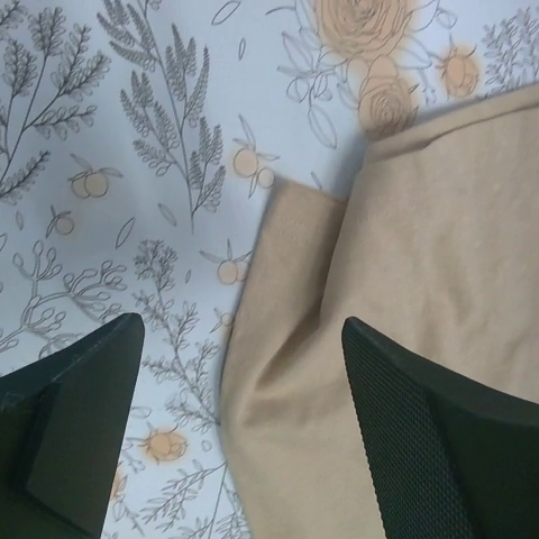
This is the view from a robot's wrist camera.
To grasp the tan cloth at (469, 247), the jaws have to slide right.
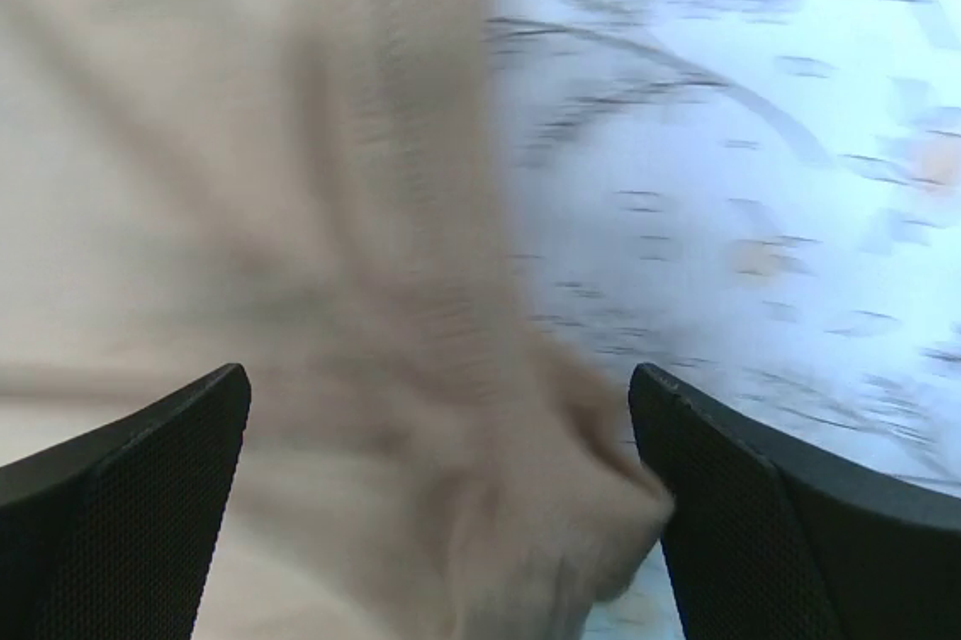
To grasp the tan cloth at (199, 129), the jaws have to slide left.
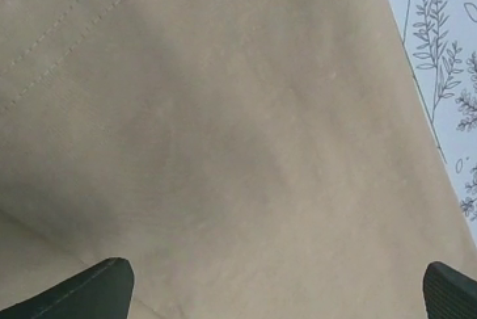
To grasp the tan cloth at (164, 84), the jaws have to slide left.
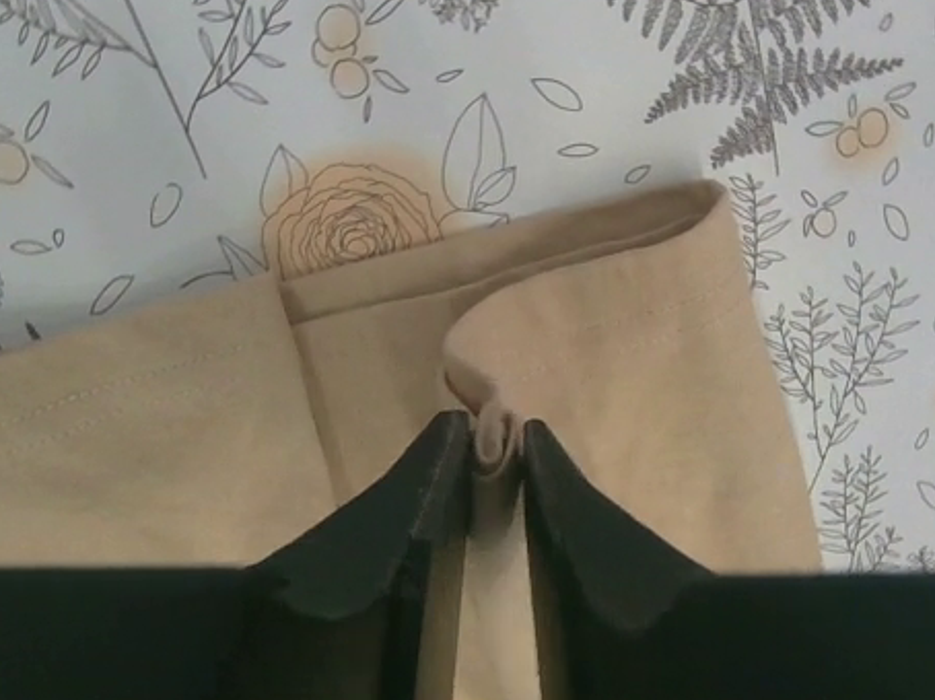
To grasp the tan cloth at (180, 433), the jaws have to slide left.
